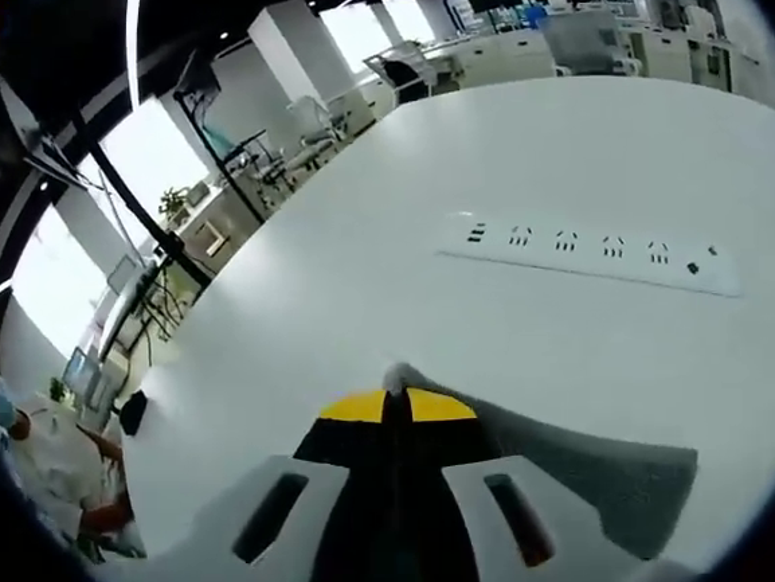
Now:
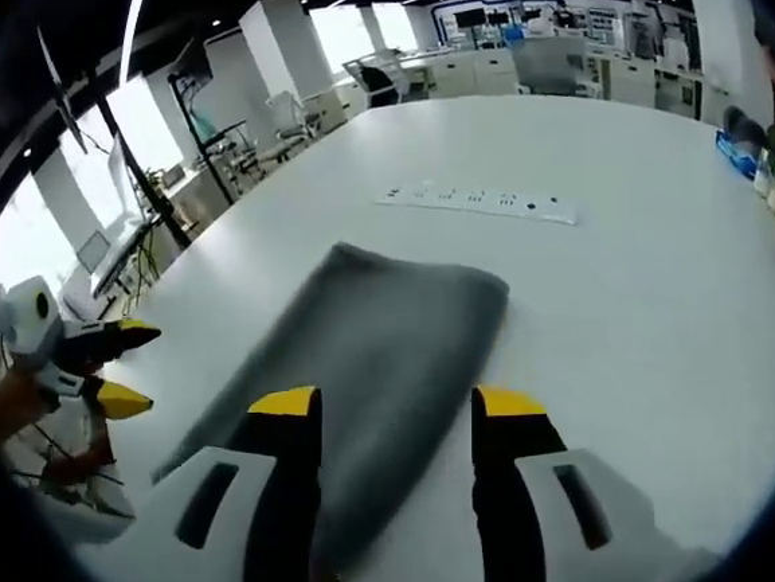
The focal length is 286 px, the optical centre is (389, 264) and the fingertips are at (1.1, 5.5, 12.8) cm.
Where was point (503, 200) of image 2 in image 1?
[653, 255]
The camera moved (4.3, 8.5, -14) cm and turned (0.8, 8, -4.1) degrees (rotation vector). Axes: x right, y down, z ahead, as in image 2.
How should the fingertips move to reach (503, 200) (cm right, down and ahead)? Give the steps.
In image 1: (653, 255)
Lens distortion: too large to triangulate
Depth ≈ 31.7 cm
Right of the camera ≈ 13.7 cm
Down from the camera ≈ -7.7 cm
From the fingertips = (right, down, depth) − fingertips = (13.7, -7.7, 31.7) − (1.1, 5.5, 12.8) = (12.6, -13.2, 18.9) cm
If I closed now, would that point be between the fingertips? no
